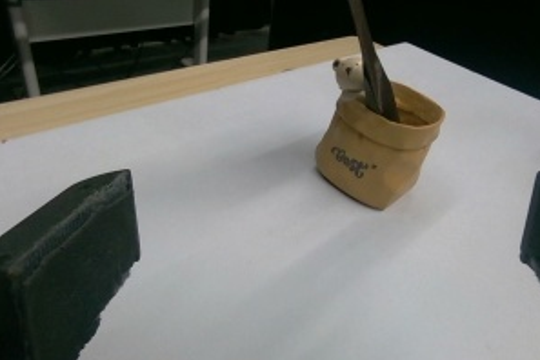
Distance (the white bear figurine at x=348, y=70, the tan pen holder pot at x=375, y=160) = 7 centimetres
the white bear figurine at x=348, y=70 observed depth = 27 centimetres
